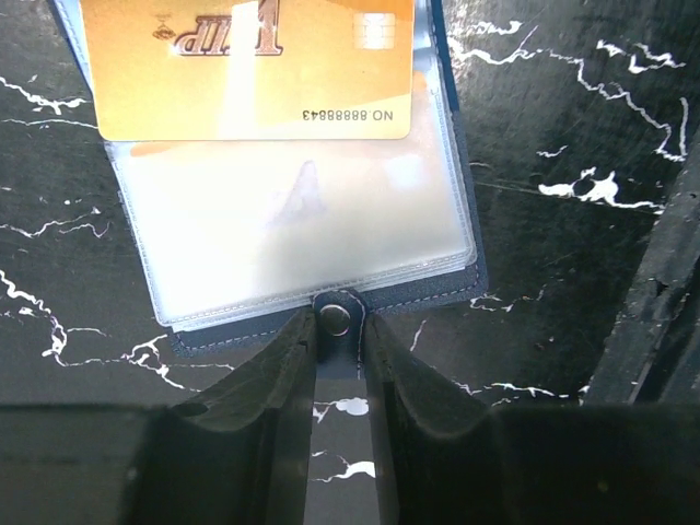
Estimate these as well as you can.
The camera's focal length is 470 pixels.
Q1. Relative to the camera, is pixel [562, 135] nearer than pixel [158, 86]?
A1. no

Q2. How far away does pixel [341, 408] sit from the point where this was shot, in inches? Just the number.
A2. 7.3

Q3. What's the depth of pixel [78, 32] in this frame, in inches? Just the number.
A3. 5.1

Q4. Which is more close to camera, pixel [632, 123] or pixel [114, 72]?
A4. pixel [114, 72]

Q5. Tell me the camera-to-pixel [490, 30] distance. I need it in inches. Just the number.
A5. 5.4

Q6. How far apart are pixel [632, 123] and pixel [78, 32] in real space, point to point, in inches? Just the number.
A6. 6.5

